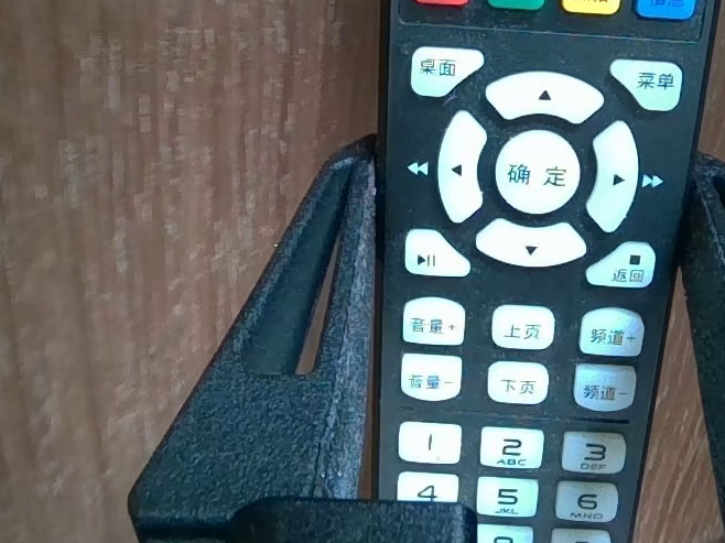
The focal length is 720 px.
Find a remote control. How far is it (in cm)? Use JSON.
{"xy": [536, 113], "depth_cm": 10.3}
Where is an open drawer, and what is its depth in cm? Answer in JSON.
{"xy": [39, 167], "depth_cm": 14.0}
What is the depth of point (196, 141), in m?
0.141
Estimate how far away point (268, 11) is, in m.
0.133
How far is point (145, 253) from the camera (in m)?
0.149
